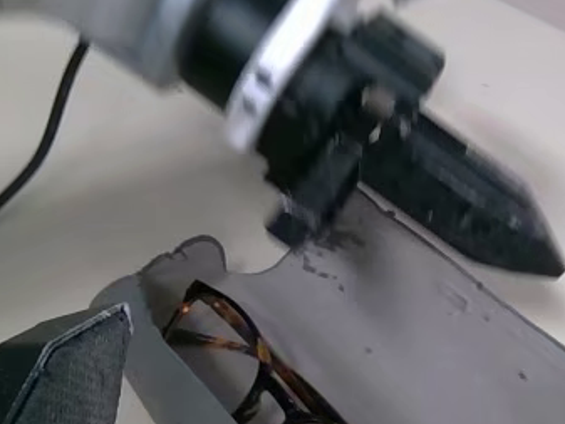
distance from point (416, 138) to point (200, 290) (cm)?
9.0 centimetres

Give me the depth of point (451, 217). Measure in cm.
22.6 centimetres

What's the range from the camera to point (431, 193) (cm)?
22.4 centimetres

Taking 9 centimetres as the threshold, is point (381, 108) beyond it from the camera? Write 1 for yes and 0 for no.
1

